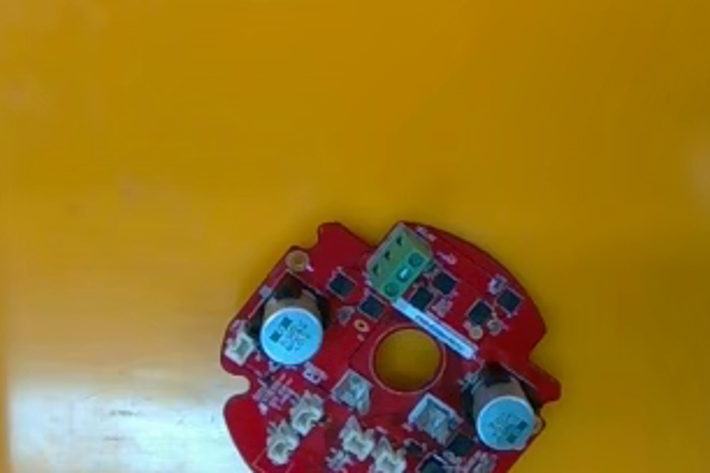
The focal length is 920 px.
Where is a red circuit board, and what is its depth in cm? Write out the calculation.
Location: (474, 311)
Edges: (263, 281), (507, 471)
Apparent size = √((507 - 263)² + (471 - 281)²) = 309 px
Physical size ≈ 8.9 cm
Depth = focal length × physical size / apparent size = 920 × 8.9 / 309 = 26.5 cm
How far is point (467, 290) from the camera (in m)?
0.25
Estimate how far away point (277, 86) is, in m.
0.24
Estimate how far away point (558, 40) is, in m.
0.24
